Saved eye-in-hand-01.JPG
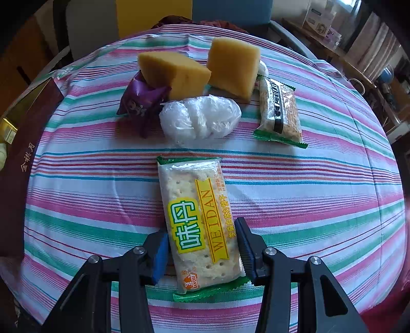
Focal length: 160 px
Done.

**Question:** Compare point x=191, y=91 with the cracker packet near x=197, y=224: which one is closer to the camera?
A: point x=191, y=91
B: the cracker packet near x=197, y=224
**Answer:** B

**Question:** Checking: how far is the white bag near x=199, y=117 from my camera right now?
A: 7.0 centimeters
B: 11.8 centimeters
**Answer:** B

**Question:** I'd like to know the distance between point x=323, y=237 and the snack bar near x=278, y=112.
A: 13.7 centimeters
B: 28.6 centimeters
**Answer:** A

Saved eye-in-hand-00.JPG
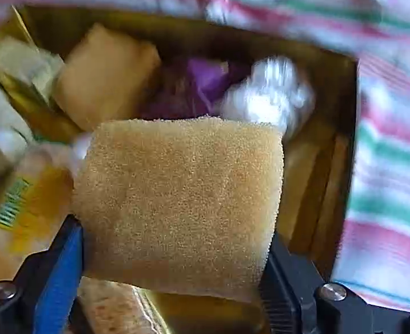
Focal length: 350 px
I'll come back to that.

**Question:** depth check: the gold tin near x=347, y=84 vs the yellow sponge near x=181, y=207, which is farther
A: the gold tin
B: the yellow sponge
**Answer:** A

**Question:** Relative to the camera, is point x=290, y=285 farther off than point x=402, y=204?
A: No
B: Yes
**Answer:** A

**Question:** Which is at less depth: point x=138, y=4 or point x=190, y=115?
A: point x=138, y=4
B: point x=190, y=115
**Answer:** B

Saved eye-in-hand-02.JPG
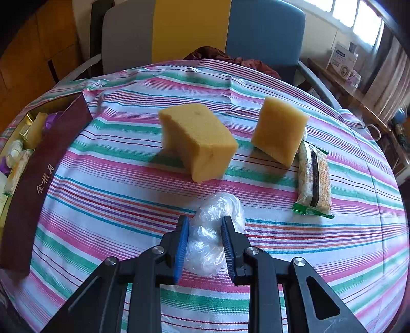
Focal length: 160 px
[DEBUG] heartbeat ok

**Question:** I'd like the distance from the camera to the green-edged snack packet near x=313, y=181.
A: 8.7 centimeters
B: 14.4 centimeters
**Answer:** B

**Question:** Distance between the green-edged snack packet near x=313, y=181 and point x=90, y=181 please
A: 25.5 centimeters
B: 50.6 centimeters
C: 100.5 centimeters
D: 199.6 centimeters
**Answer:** A

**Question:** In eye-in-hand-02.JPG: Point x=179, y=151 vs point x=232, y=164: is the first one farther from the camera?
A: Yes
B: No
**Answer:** B

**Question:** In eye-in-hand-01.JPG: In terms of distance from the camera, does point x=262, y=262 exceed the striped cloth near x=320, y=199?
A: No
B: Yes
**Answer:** A

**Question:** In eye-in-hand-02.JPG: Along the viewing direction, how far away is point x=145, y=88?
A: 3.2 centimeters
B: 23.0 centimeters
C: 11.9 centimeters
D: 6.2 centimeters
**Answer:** B

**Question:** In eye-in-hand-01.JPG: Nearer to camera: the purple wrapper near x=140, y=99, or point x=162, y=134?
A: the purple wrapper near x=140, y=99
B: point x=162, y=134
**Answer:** A

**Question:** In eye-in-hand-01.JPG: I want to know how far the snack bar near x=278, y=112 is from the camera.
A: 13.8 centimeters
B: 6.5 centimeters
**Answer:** A

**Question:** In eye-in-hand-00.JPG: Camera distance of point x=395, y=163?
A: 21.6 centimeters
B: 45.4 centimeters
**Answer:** A

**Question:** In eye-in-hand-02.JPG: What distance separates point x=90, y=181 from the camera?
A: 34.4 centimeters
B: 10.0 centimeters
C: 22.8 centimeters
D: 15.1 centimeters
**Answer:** D

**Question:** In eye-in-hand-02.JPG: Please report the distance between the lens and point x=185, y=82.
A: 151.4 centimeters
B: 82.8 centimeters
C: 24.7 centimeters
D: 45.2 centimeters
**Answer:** C

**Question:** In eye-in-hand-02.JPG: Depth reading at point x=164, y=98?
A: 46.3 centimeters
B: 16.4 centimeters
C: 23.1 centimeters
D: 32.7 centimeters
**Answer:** C

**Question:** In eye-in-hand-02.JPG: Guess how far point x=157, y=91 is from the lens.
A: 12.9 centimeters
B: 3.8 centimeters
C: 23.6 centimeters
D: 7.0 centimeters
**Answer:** C

